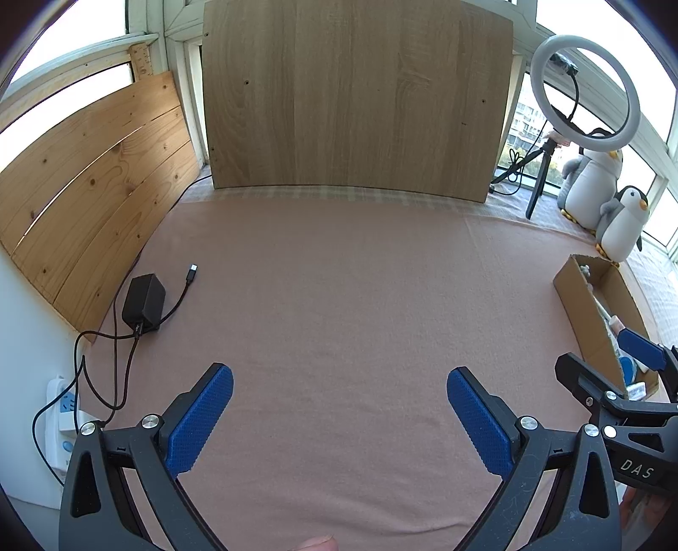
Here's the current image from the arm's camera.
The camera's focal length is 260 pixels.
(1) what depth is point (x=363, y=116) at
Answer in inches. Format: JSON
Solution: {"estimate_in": 14.7}
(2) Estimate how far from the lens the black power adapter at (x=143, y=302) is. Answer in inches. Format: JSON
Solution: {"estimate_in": 9.6}
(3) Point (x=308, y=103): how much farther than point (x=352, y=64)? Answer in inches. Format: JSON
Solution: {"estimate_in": 2.0}
